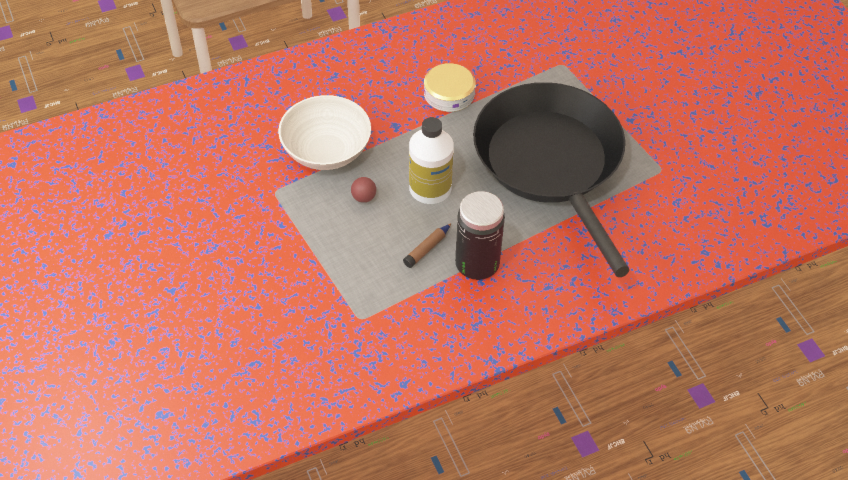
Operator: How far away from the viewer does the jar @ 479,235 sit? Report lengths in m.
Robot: 1.63
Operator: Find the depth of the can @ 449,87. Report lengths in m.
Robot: 1.91
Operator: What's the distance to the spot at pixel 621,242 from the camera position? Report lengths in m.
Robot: 1.77
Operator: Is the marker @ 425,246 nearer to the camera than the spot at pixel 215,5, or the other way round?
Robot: marker @ 425,246
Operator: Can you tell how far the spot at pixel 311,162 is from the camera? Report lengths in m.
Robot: 1.79
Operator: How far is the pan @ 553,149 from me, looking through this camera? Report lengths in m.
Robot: 1.87
